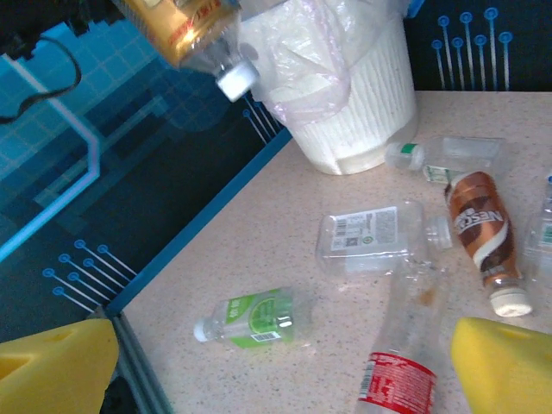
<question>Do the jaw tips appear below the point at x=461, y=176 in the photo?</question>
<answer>Yes</answer>
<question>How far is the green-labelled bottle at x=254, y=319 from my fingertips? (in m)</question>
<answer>0.338 m</answer>
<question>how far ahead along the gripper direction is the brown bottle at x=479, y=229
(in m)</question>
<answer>0.245 m</answer>
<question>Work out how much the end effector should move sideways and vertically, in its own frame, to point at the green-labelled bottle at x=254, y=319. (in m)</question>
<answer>Left 0.031 m; down 0.232 m</answer>
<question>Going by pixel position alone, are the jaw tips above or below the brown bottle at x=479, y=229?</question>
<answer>Below</answer>
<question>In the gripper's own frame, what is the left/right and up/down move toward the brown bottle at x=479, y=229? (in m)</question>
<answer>Right 0.213 m; down 0.105 m</answer>
